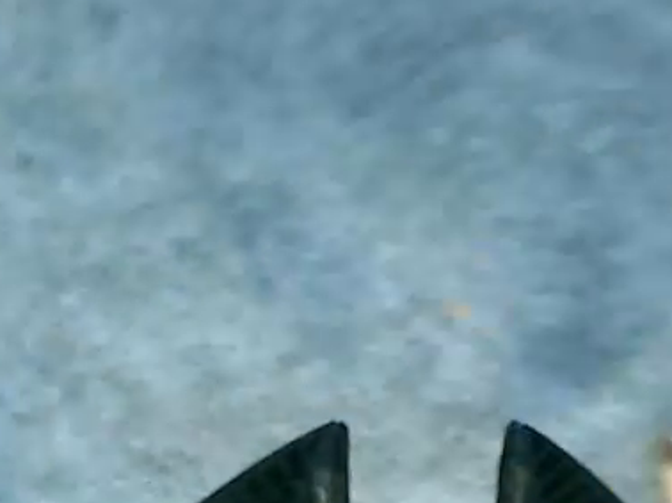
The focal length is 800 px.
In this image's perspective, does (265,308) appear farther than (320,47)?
Yes

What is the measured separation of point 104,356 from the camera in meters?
0.14

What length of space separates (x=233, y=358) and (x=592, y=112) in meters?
0.07

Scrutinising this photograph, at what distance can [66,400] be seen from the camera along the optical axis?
0.14 m

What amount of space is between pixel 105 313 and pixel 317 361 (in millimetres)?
34

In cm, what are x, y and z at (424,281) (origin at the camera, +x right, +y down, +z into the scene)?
(1.2, 0.4, 11.3)

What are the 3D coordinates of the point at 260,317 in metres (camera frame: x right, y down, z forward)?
(-0.011, 0.010, 0.123)

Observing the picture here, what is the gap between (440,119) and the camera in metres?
0.10

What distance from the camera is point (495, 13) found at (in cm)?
9.3

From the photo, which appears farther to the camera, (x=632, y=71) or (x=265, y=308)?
(x=265, y=308)

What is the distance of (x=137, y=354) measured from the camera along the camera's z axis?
13.3 cm

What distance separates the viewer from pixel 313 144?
10.7cm

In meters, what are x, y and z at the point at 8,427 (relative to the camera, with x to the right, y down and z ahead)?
(-0.059, 0.032, 0.149)

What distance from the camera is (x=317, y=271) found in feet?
0.38

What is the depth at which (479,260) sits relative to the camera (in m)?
0.11

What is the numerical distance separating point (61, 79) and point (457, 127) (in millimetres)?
53

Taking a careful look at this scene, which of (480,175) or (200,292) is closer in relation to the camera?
(480,175)

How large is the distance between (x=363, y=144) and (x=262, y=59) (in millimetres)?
16

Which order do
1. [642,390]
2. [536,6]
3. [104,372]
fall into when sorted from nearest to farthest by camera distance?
[536,6]
[642,390]
[104,372]

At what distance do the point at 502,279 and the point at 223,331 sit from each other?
0.04m

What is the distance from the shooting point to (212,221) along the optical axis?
117mm

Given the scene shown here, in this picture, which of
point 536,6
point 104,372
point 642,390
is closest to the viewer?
point 536,6

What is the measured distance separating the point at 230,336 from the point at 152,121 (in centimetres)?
3.5
